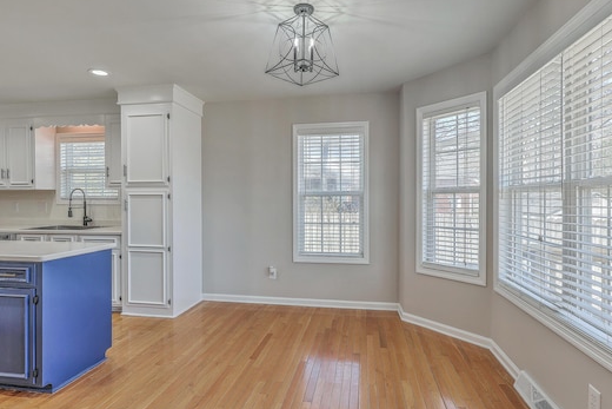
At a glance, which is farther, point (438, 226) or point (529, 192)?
point (438, 226)

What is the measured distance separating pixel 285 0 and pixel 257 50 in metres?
0.81

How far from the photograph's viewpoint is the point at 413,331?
11.9 feet

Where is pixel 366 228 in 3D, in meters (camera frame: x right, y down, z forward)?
(0.71, 0.28, 4.34)

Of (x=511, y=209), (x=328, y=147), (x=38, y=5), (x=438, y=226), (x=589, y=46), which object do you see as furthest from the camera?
(x=328, y=147)

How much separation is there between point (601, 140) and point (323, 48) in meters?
2.06

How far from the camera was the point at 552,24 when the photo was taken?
218 centimetres

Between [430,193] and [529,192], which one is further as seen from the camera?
[430,193]

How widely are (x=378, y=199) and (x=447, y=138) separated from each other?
1.09 metres

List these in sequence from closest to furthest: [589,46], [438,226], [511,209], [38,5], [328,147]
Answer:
1. [589,46]
2. [38,5]
3. [511,209]
4. [438,226]
5. [328,147]

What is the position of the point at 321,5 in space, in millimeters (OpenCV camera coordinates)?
(100, -1280, 2361)

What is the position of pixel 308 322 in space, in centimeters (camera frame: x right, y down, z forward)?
(3, 125, 393)

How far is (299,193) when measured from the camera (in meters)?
4.49

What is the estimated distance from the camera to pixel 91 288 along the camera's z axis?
2.79 meters

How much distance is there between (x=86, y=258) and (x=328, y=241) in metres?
2.59

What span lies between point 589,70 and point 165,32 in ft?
8.78

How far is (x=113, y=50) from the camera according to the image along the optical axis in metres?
3.02

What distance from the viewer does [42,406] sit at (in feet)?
7.56

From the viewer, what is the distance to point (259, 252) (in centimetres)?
459

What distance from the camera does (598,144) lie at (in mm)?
1819

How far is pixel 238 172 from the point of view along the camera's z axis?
4618mm

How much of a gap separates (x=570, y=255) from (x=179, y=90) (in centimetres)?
382

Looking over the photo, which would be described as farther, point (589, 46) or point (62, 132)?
point (62, 132)
